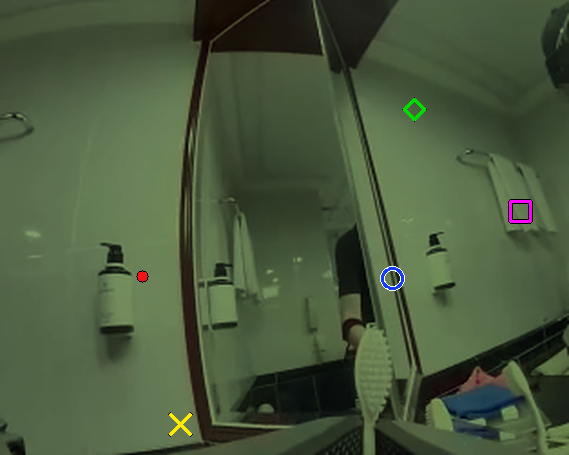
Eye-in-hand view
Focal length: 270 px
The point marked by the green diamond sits 999 millimeters from the camera.
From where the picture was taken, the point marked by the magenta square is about 866 millimeters away.
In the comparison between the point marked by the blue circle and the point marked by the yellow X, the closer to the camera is the point marked by the yellow X.
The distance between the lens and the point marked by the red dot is 553 millimeters.
